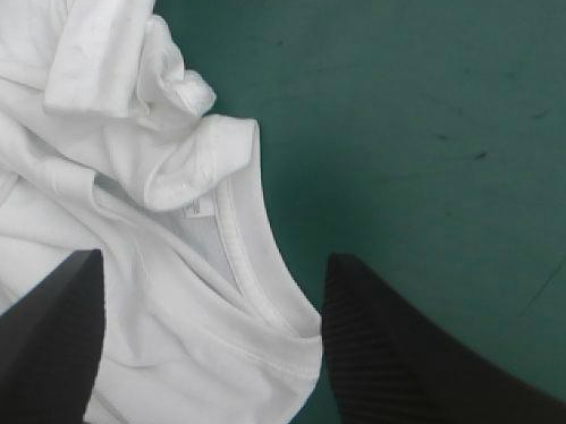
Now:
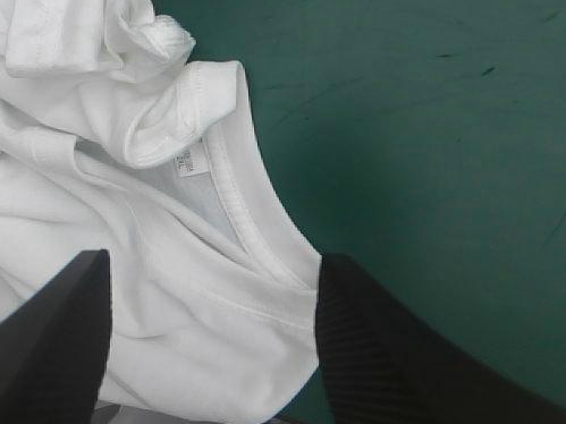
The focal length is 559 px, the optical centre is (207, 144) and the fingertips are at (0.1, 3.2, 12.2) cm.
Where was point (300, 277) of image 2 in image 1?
[291, 324]
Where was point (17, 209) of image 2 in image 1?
[29, 232]
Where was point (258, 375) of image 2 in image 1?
[242, 413]
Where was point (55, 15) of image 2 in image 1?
[93, 61]
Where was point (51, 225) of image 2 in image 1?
[59, 250]
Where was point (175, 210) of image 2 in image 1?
[179, 249]
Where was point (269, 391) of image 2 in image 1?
out of view
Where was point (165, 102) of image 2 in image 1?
[184, 151]
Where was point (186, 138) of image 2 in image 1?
[202, 187]
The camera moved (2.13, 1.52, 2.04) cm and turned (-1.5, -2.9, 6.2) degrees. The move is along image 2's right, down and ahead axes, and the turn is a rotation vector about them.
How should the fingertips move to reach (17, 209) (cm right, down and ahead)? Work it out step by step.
In image 1: (29, 232)
Lens distortion: small
With the camera's turn undone = (29, 232) rotated by (1.5, 2.9, -6.2) degrees = (70, 233)
Shift in x = 70 - 17 = 53 px
Pixels from centre = 70 - 207 = -137 px
Depth = (focal length * move right - pixels from centre * move ahead) / shift = (559 * 2.13 - (-137) * 2.04) / 53 = (1190.67 - (-279.48)) / 53 = 1470.15 / 53 = 27.7 cm
Right of the camera = (x - centre x) * depth / focal length = (17 - 207) * 27.7 / 559 = -9.4 cm
Down from the camera = (y - centre y) * depth / focal length = (209 - 144) * 27.7 / 559 = 3.2 cm
Offset = (right, down, depth) - fingertips = (-9.4, 3.2, 27.7) - (0.1, 3.2, 12.2) = (-9.5, 0.0, 15.5) cm
Would the fingertips close on that exact spot? no
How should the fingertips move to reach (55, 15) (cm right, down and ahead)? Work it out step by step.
In image 1: (93, 61)
Lens distortion: small
With the camera's turn undone = (93, 61) rotated by (1.5, 2.9, -6.2) degrees = (113, 58)
Shift in x = 113 - 55 = 58 px
Pixels from centre = 113 - 207 = -94 px
Depth = (focal length * move right - pixels from centre * move ahead) / shift = (559 * 2.13 - (-94) * 2.04) / 58 = (1190.67 - (-191.76)) / 58 = 1382.43 / 58 = 23.8 cm
Right of the camera = (x - centre x) * depth / focal length = (55 - 207) * 23.8 / 559 = -6.5 cm
Down from the camera = (y - centre y) * depth / focal length = (15 - 144) * 23.8 / 559 = -5.5 cm
Offset = (right, down, depth) - fingertips = (-6.5, -5.5, 23.8) - (0.1, 3.2, 12.2) = (-6.6, -8.7, 11.6) cm
Would the fingertips close on that exact spot? no
